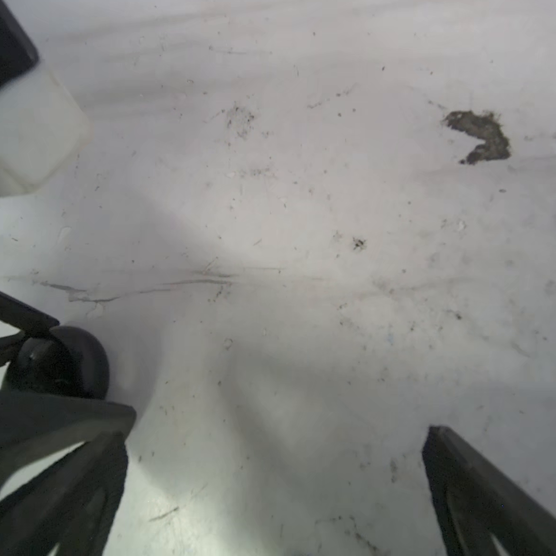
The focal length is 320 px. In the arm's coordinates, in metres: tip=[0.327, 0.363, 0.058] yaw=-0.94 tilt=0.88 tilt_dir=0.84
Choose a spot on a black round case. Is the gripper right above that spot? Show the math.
Black round case: pixel (57, 362)
Spot straight below the gripper: (295, 437)
Gap right in the image ≈ -0.104 m
Gap up in the image ≈ 0.027 m
Image right, in the arm's axes = (cos(yaw), sin(yaw)) = (cos(-0.94), sin(-0.94)) = (0.590, -0.808)
Image up, in the arm's axes = (-sin(yaw), cos(yaw)) = (0.808, 0.590)
Move = gap right × image right + gap up × image up = -0.104 × (0.590, -0.808) + 0.027 × (0.808, 0.590) = (-0.040, 0.100) m
Target = tip + move = (0.327, 0.363) + (-0.040, 0.100) = (0.287, 0.463) m
Distance to move = √((-0.040)² + 0.100²) = 0.108 m
Lined up (within 0.02 m)? 0.108 ≥ 0.02, so no
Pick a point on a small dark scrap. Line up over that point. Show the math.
Small dark scrap: pixel (479, 134)
Spot straight below the gripper: (295, 437)
Gap right in the image ≈ 0.090 m
Gap up in the image ≈ 0.119 m
Image right, in the arm's axes = (cos(yaw), sin(yaw)) = (cos(-0.94), sin(-0.94)) = (0.590, -0.808)
Image up, in the arm's axes = (-sin(yaw), cos(yaw)) = (0.808, 0.590)
Move = gap right × image right + gap up × image up = 0.090 × (0.590, -0.808) + 0.119 × (0.808, 0.590) = (0.149, -0.003) m
Target = tip + move = (0.327, 0.363) + (0.149, -0.003) = (0.476, 0.360) m
Distance to move = √(0.149² + (-0.003)²) = 0.149 m
Already lined up (within 0.02 m)? 0.149 ≥ 0.02, so no
